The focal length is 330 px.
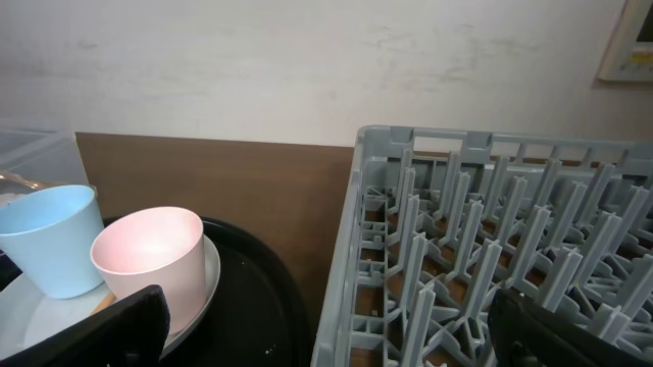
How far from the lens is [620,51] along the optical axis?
19.33 inches

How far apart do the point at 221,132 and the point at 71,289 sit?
1.325ft

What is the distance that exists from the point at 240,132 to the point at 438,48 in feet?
1.246

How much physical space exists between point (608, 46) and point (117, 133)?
34.62 inches

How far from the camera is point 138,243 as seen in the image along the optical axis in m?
0.269

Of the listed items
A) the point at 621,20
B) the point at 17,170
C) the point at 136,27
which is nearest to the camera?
the point at 17,170

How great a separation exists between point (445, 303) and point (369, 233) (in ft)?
0.359

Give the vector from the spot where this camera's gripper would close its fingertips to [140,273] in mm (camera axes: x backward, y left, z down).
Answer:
(-116, 117, 23)

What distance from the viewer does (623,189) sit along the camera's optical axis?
1.267 feet

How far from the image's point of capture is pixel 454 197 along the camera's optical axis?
1.180 feet

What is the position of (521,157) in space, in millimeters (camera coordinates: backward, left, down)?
(-406, -245, -32)

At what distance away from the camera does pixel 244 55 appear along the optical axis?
22.42 inches

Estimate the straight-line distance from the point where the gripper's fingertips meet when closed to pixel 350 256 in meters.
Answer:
0.138

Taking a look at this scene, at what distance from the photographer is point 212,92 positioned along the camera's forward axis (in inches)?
23.98

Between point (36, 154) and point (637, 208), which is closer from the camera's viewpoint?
point (637, 208)

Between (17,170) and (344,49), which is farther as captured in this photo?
(344,49)

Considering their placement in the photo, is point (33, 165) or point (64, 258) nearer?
point (64, 258)

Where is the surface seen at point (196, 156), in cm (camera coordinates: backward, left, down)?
(-58.6, 22.5, -4.7)

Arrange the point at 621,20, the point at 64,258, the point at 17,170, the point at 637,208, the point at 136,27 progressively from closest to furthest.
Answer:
the point at 64,258 → the point at 637,208 → the point at 17,170 → the point at 621,20 → the point at 136,27

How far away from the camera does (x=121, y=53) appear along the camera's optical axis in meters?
0.597

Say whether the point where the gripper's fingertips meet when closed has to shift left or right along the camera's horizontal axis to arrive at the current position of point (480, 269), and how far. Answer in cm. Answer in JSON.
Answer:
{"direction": "right", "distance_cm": 11.8}

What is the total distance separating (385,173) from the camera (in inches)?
17.53

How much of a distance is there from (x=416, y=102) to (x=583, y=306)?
0.382m

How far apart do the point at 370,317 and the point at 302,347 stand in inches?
2.35

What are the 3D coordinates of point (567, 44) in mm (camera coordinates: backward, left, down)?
(-500, -373, -212)

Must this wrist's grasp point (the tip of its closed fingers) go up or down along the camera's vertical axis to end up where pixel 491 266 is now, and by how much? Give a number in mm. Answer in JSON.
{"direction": "down", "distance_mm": 27}

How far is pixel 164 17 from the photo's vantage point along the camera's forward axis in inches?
21.98
